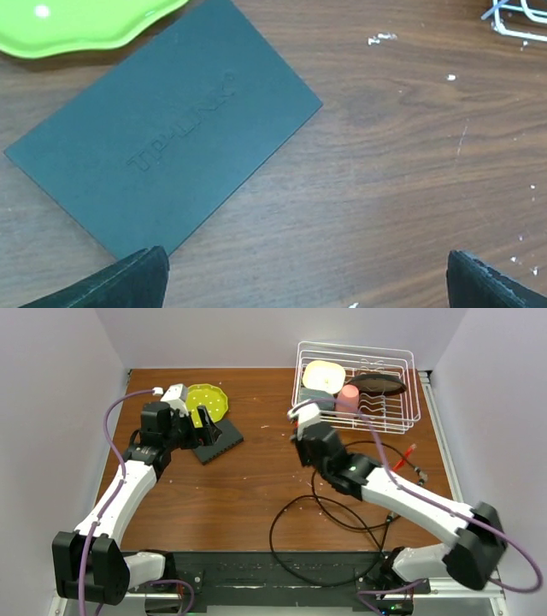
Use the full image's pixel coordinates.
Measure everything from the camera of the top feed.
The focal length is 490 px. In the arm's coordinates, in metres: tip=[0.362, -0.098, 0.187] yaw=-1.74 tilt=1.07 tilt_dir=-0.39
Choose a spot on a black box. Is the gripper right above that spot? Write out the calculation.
Black box: pixel (168, 144)
Where the gripper would land: (213, 263)
Gap right in the image: about -0.034 m
Gap up in the image: about 0.067 m
Image right, in the arm's axes = (cos(yaw), sin(yaw)) = (cos(-1.74), sin(-1.74)) = (-0.168, -0.986)
Image up, in the arm's axes = (-sin(yaw), cos(yaw)) = (0.986, -0.168)
Move = gap right * image right + gap up * image up = -0.034 * (-0.168, -0.986) + 0.067 * (0.986, -0.168) = (0.072, 0.022) m
Target = tip + move = (0.362, -0.098) + (0.072, 0.022) = (0.434, -0.076) m
Length of the move = sqrt(0.072^2 + 0.022^2) = 0.075 m
Lined up (within 0.02 m)? 0.075 >= 0.02, so no
